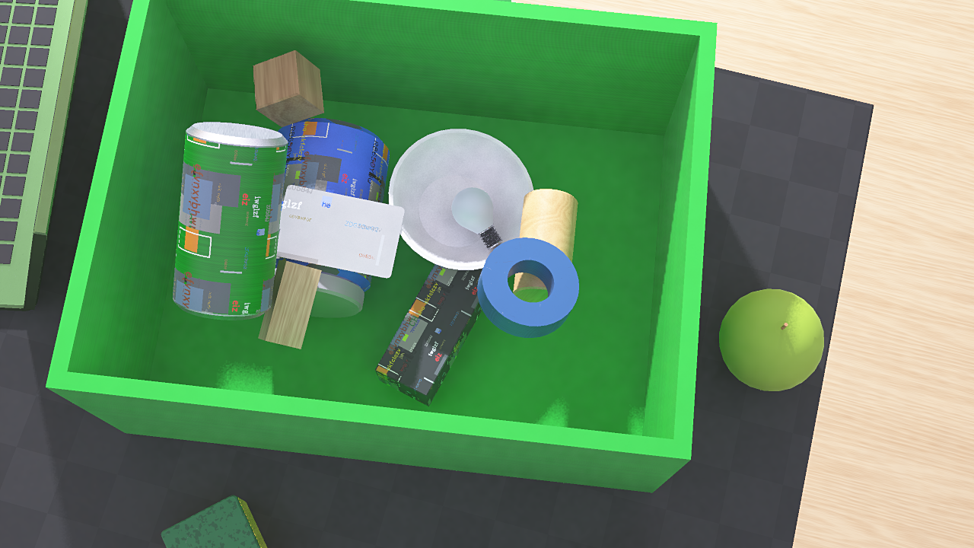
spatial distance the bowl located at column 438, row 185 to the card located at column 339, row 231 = 94 mm
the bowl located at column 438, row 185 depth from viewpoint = 894 mm
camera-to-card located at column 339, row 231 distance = 842 mm
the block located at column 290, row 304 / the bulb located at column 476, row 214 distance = 150 mm
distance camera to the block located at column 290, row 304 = 812 mm
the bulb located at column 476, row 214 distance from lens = 857 mm
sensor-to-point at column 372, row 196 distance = 877 mm
